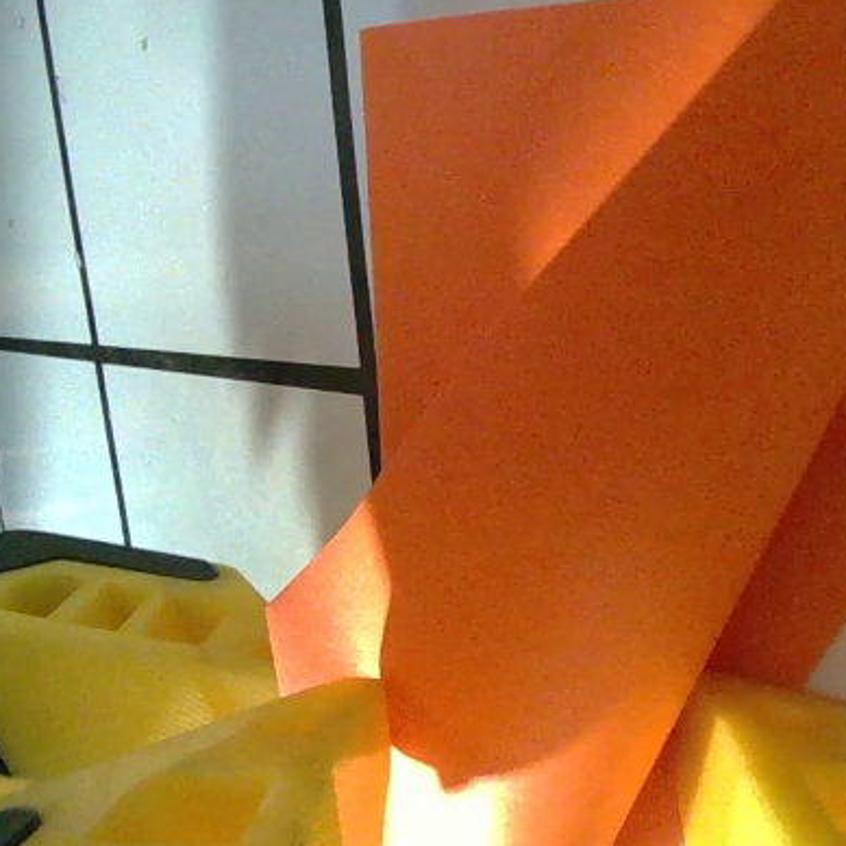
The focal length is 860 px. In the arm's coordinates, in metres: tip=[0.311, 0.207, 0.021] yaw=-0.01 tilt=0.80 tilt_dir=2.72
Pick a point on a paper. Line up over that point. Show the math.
Paper: pixel (688, 307)
Going straight down, the gripper lands at: (531, 719)
Offset right in the image: about 0.019 m
Offset up in the image: about 0.045 m
Image right, in the arm's axes = (cos(yaw), sin(yaw)) = (cos(-0.01), sin(-0.01)) = (1.000, -0.010)
Image up, in the arm's axes = (-sin(yaw), cos(yaw)) = (0.010, 1.000)
Move = offset right * image right + offset up * image up = 0.019 * (1.000, -0.010) + 0.045 * (0.010, 1.000) = (0.019, 0.045) m
Goal = tip + move = (0.311, 0.207) + (0.019, 0.045) = (0.330, 0.252) m
Length of the move = sqrt(0.019^2 + 0.045^2) = 0.049 m
Lined up before moving (within 0.02 m)? 0.049 >= 0.02, so no
